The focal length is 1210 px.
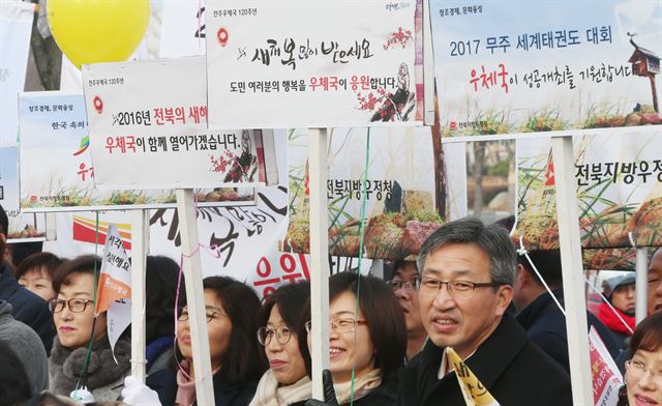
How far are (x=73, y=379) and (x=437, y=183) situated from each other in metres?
1.89

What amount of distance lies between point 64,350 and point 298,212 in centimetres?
133

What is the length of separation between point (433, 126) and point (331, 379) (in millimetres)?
1636

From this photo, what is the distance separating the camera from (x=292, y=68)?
410cm

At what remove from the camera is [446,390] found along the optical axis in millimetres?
3906

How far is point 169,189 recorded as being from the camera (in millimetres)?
4801

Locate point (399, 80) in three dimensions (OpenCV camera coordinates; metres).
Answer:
(0.22, -0.39, 3.89)

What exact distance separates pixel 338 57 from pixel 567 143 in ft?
2.69

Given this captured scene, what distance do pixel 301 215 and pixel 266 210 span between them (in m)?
0.56

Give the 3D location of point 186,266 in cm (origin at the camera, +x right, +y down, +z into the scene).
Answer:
(-55, 24, 461)

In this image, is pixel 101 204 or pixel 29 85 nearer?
pixel 101 204

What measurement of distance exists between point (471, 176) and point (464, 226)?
30.3m

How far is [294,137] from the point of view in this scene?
18.8ft

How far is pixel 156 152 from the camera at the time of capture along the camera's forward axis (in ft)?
15.4

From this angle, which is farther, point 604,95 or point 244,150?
point 244,150

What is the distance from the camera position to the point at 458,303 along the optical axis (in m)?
3.86

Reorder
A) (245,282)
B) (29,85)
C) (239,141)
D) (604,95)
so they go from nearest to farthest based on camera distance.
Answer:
(604,95)
(239,141)
(245,282)
(29,85)

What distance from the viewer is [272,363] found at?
486cm

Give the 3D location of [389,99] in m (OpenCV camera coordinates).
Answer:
(0.19, -0.33, 3.90)

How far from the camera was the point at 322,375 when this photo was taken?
4.04 metres

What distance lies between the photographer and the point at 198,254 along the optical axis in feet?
15.2

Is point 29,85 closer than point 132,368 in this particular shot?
No

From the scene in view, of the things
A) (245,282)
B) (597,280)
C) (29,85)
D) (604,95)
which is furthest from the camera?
(29,85)
